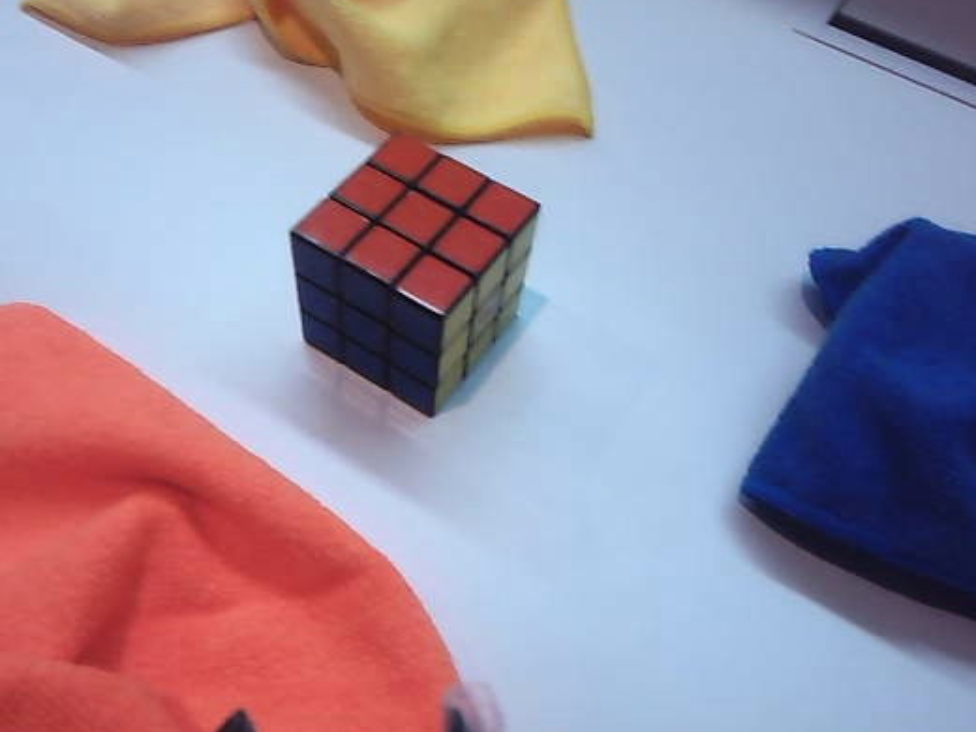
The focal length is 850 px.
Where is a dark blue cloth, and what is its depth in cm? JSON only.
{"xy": [884, 470], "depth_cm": 24.6}
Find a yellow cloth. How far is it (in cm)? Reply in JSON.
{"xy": [451, 47], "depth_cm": 36.6}
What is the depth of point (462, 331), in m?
0.265
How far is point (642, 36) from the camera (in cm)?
40.9
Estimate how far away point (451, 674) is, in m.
0.233
